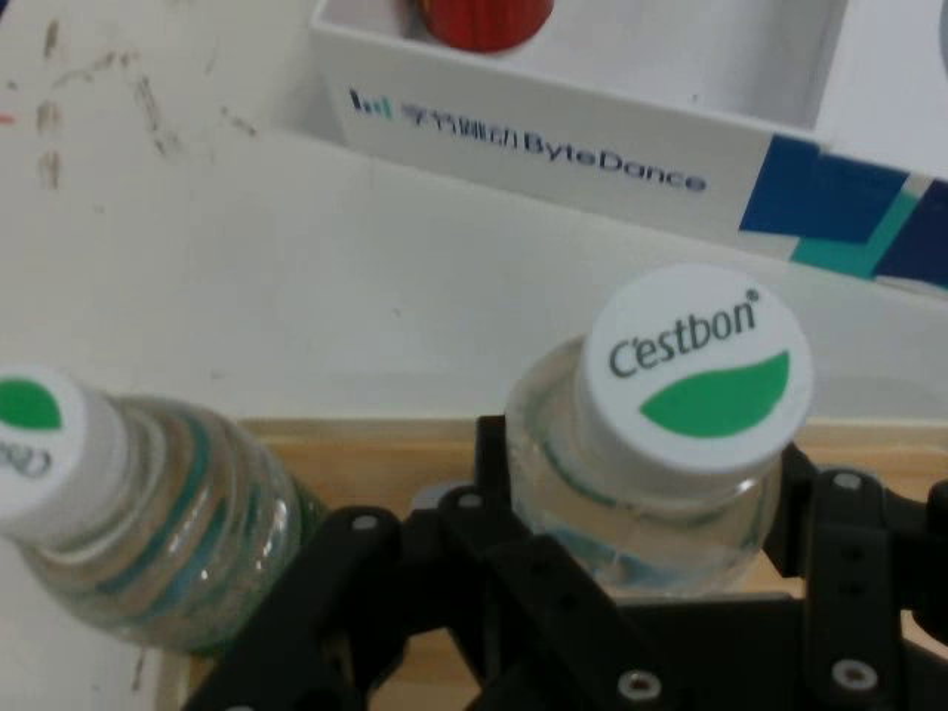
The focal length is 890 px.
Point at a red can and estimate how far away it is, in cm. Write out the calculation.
Location: (479, 25)
Endpoints: (427, 25), (541, 25)
Apparent span = 541 - 427 = 114 px
True span ≈ 5.2 cm
Distance = focal length · true span / apparent span = 890 · 5.2 / 114 = 40.6 cm
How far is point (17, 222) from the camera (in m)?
0.40
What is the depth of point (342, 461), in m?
0.34
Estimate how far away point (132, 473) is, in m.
0.18
